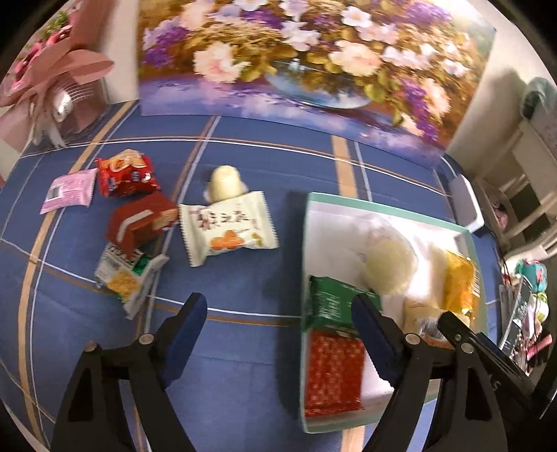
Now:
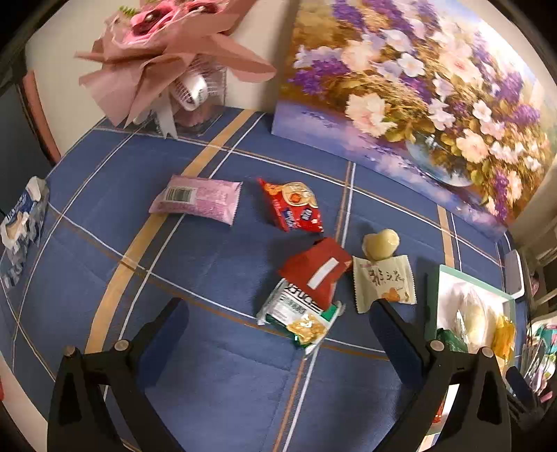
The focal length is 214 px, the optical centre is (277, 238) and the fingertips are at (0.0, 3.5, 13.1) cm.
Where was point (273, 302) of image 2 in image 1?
[100, 263]
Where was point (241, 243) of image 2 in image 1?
[94, 219]
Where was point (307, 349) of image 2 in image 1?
[126, 307]
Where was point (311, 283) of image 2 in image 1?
[118, 238]
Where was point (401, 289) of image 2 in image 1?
[247, 231]
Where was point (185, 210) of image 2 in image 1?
[59, 203]
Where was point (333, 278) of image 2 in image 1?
[137, 229]
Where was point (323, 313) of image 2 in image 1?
[135, 268]
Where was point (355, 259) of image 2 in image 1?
[185, 207]
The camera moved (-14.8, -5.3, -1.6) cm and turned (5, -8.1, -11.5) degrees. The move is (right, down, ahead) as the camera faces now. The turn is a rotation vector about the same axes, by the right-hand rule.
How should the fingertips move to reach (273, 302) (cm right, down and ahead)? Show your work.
Match in image 1: (100, 263)
Lens distortion: too large to triangulate
Estimated depth ≈ 19.0 cm
Right of the camera ≈ -0.4 cm
Down from the camera ≈ 5.9 cm
From the fingertips = (right, down, depth) - fingertips = (-0.4, 5.9, 19.0) - (0.0, 3.5, 13.1) = (-0.4, 2.4, 5.9) cm
Between the fingers? no
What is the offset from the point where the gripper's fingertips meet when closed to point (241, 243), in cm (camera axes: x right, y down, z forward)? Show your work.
Match in image 1: (94, 219)
Lens distortion: too large to triangulate
Estimated depth ≈ 24.1 cm
Right of the camera = (x - centre x) · depth / focal length = (241 - 277) · 24.1 / 214 = -4.1 cm
Down from the camera = (y - centre y) · depth / focal length = (243 - 238) · 24.1 / 214 = 0.6 cm
From the fingertips = (right, down, depth) - fingertips = (-4.1, 0.6, 24.1) - (0.0, 3.5, 13.1) = (-4.1, -2.9, 11.0) cm
Between the fingers? no
